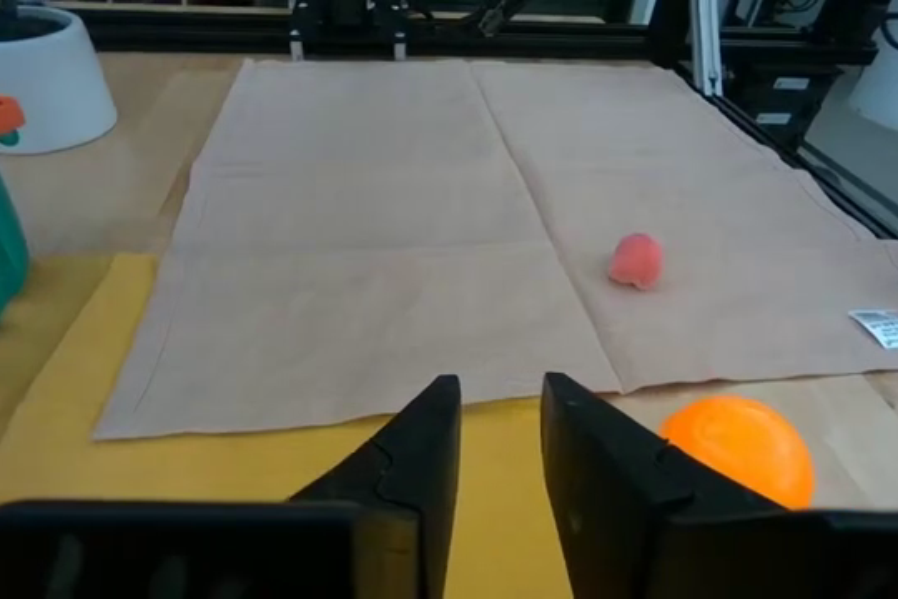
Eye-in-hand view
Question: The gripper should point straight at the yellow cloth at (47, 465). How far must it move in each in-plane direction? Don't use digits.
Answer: Left seventeen centimetres and down seven centimetres

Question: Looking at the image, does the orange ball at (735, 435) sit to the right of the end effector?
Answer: Yes

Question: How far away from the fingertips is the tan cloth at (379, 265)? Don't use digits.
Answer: Twenty-one centimetres

